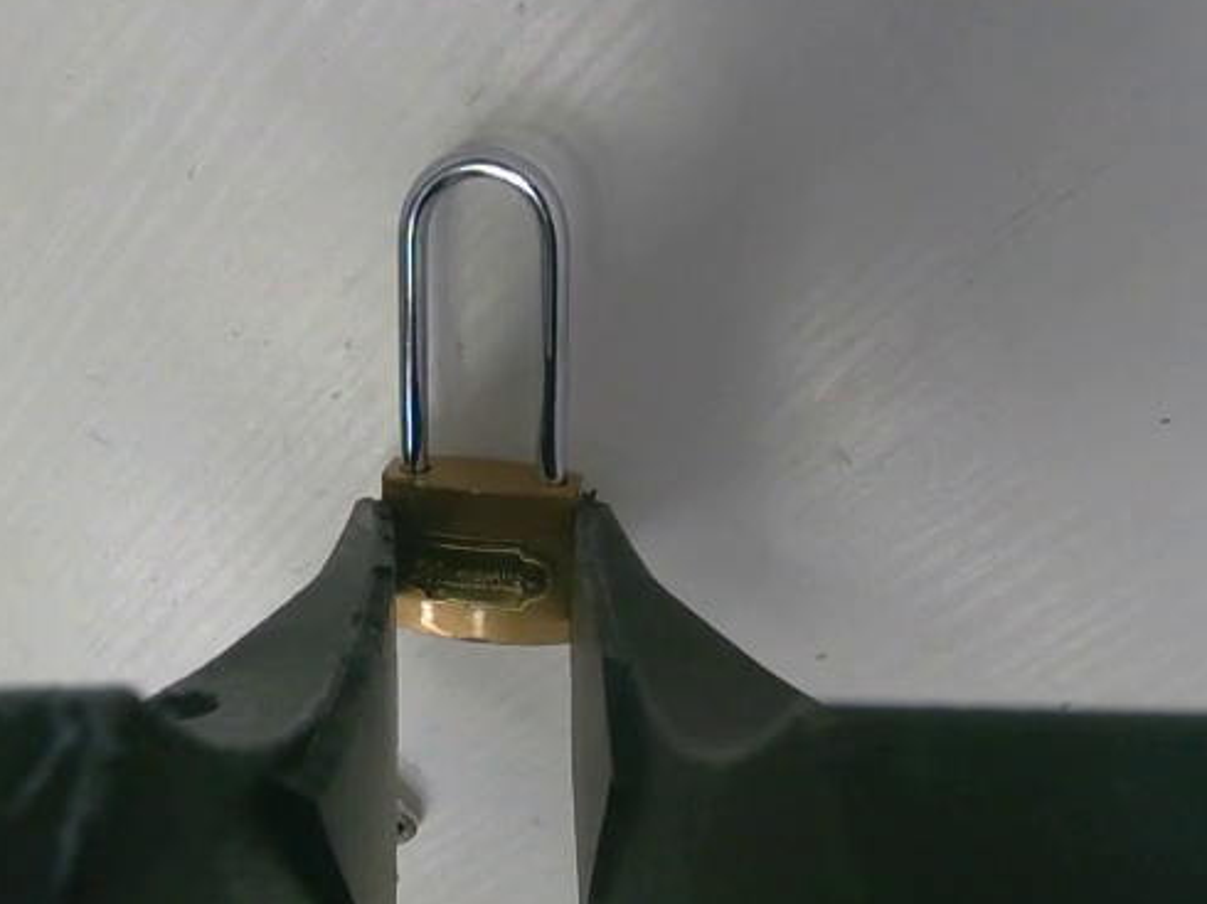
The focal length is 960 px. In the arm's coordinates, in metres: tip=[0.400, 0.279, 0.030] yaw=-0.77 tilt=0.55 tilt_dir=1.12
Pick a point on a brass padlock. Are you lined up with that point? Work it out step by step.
Brass padlock: at (486, 525)
Spot straight below the gripper: (494, 521)
Error right in the picture ≈ 0.000 m
Error up in the picture ≈ 0.001 m
Picture right, in the arm's axes = (cos(yaw), sin(yaw)) = (cos(-0.77), sin(-0.77)) = (0.718, -0.696)
Picture up, in the arm's axes = (-sin(yaw), cos(yaw)) = (0.696, 0.718)
Move = error right * picture right + error up * picture up = 0.000 * (0.718, -0.696) + 0.001 * (0.696, 0.718) = (0.001, 0.001) m
Target = tip + move = (0.400, 0.279) + (0.001, 0.001) = (0.401, 0.280) m
Distance to move = sqrt(0.001^2 + 0.001^2) = 0.001 m
Lined up (within 0.02 m)? 0.001 < 0.02, so yes
